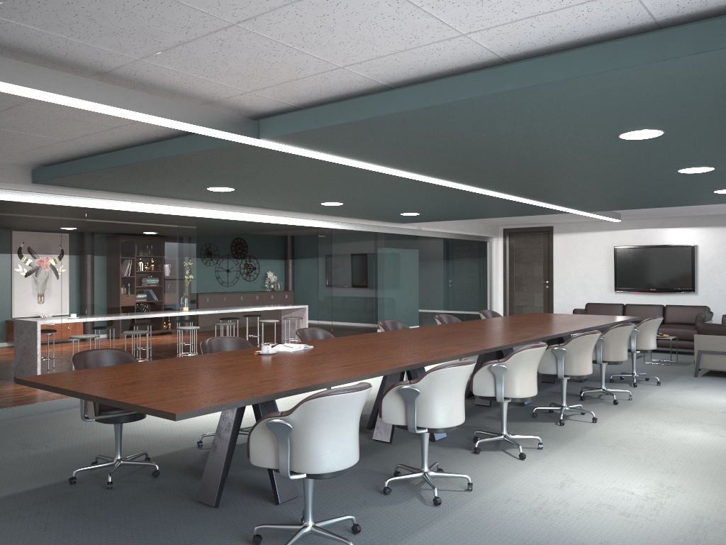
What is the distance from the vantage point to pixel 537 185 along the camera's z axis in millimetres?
5679

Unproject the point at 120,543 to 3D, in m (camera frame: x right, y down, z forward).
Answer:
(-1.12, 1.25, 2.90)

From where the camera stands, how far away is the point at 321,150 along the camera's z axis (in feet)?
13.2

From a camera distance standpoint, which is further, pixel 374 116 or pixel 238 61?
pixel 374 116

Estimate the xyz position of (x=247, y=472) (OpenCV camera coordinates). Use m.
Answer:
(-0.72, 1.25, 3.93)

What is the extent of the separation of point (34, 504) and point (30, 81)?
7.25 feet

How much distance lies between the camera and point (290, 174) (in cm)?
500

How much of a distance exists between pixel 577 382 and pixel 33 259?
18.8 ft

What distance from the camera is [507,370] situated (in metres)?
4.20

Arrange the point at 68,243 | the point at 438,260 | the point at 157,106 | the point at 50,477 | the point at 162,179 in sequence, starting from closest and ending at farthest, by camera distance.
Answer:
the point at 157,106
the point at 50,477
the point at 162,179
the point at 68,243
the point at 438,260

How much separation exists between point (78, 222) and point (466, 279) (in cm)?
756

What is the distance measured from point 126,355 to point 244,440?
3.78 feet

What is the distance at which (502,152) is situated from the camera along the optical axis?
13.5 feet

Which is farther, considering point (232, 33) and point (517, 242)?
point (517, 242)

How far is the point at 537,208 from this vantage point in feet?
25.1

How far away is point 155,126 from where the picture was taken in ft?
13.3

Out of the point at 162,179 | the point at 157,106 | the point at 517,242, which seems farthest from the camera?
the point at 517,242

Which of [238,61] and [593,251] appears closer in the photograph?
[238,61]

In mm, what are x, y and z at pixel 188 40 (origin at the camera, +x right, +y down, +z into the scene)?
(-708, -945, 2559)

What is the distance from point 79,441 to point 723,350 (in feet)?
22.6

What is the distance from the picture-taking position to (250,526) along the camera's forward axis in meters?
3.09

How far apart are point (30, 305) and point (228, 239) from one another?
9301mm

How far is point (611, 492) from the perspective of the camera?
3.57 meters
